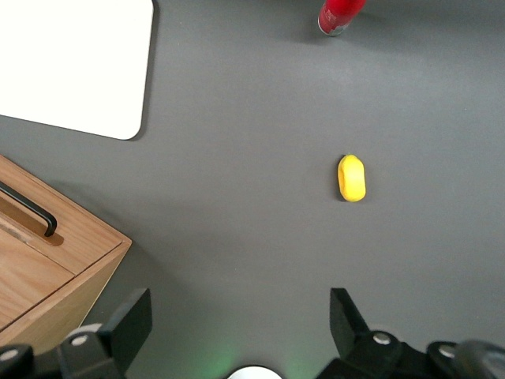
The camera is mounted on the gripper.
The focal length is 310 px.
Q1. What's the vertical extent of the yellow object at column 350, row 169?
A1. 4.6 cm.

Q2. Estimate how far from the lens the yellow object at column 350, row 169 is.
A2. 52.9 cm.

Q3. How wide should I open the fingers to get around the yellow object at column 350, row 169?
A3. 4.3 cm.

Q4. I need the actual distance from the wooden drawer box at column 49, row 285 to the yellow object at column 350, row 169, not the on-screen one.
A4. 49.4 cm.

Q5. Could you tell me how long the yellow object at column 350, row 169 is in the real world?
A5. 8.3 cm.

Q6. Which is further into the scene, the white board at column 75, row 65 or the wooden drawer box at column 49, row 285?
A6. The white board.

